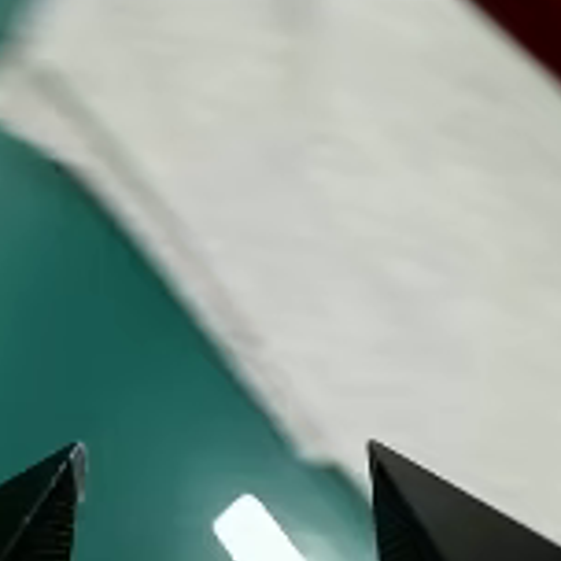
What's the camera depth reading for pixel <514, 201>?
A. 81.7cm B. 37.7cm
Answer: B. 37.7cm
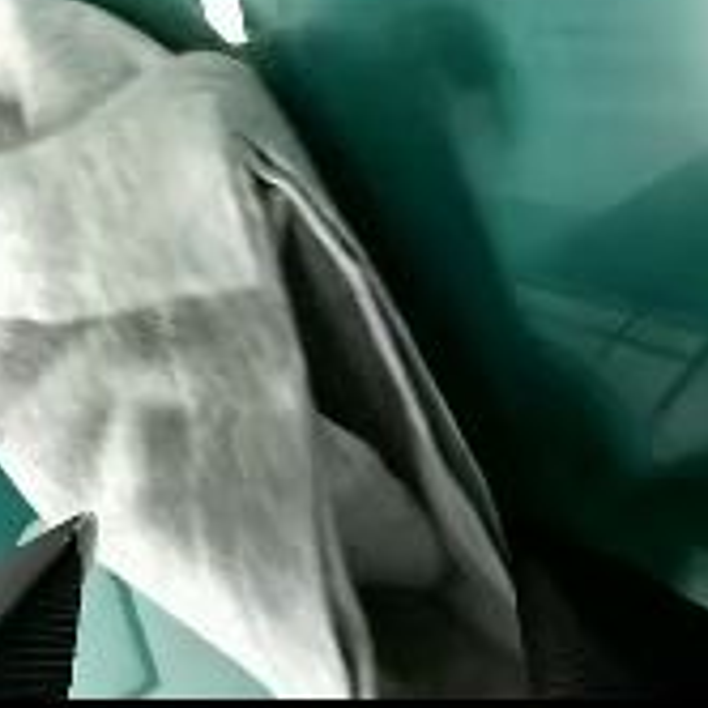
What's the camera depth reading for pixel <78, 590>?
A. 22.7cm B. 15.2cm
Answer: B. 15.2cm
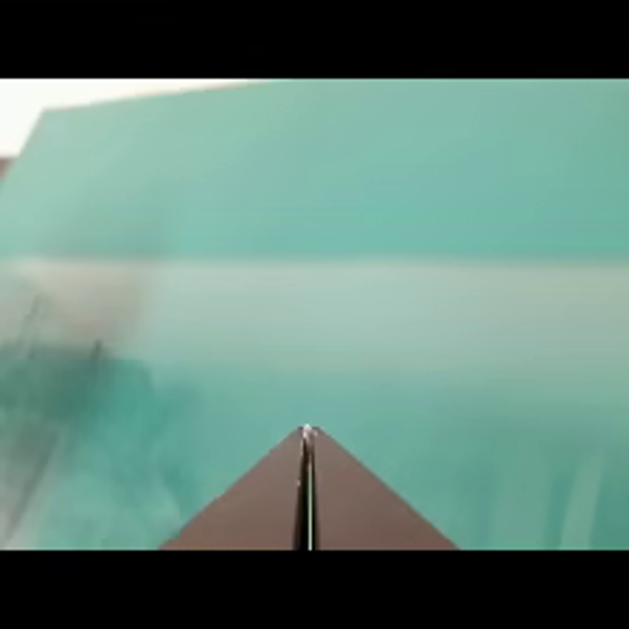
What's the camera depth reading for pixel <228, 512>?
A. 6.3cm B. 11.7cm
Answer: B. 11.7cm
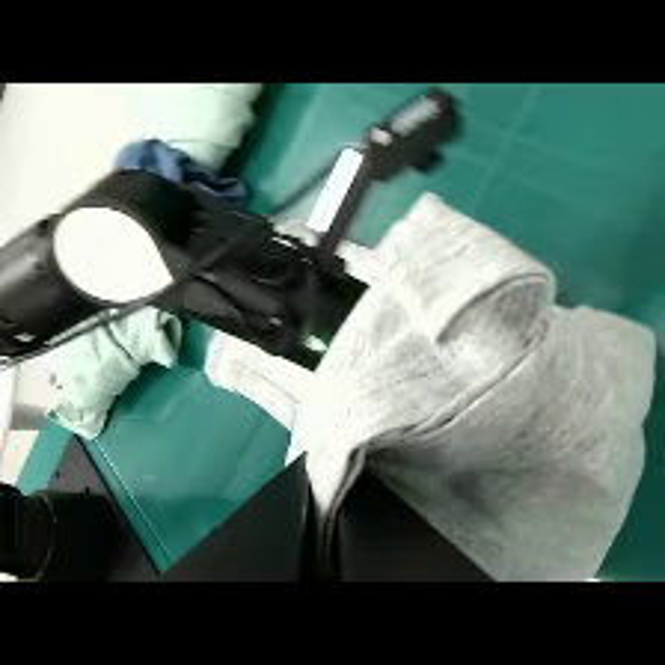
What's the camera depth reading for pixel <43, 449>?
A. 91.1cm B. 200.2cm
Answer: A. 91.1cm
